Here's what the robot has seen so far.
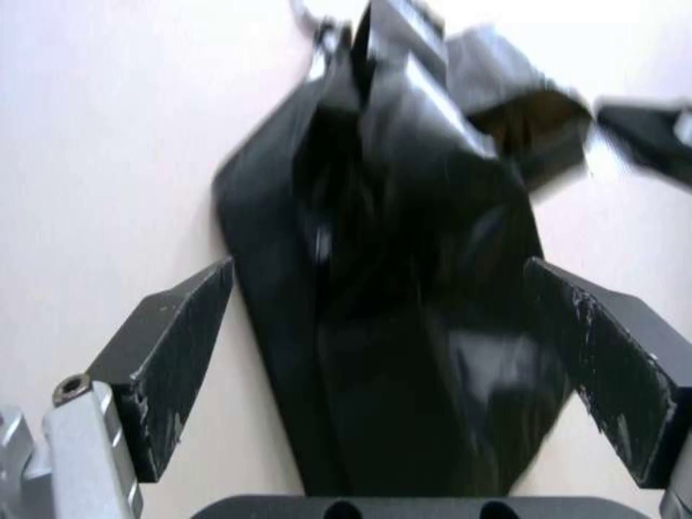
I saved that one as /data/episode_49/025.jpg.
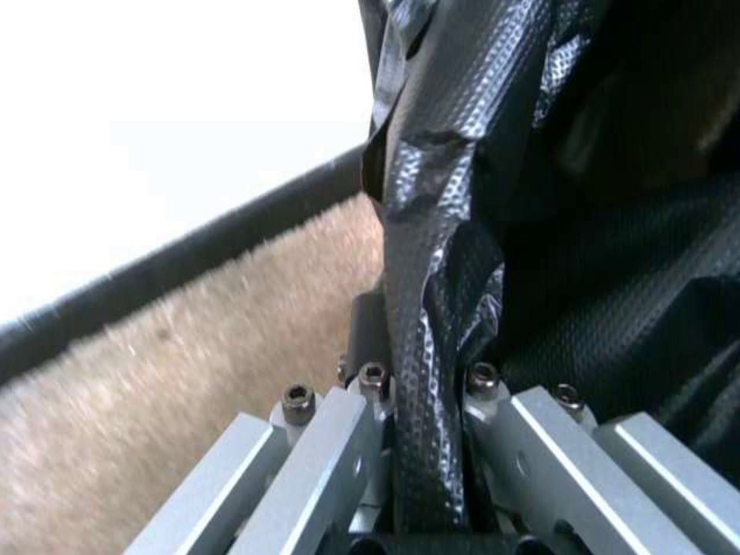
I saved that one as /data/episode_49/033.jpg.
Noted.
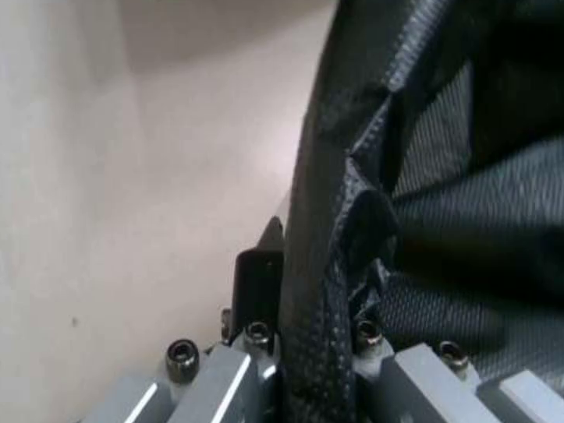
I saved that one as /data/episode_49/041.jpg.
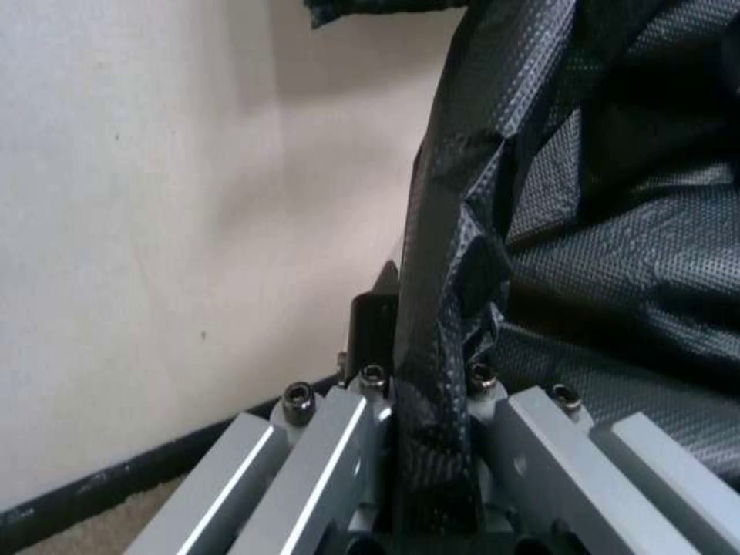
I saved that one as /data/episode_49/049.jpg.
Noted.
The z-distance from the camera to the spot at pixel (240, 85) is 23.1 centimeters.
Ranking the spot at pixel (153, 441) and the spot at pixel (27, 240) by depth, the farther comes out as the spot at pixel (153, 441).
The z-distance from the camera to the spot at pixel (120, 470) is 37.6 centimeters.
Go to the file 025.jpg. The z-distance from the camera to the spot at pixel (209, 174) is 30.6 centimeters.
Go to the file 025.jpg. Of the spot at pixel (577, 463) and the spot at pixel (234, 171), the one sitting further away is the spot at pixel (577, 463).
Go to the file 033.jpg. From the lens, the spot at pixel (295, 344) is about 37.2 centimeters away.
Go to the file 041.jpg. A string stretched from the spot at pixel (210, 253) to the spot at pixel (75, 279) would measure 12.5 centimeters.
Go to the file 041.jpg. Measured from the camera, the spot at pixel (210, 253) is 37.4 centimeters away.
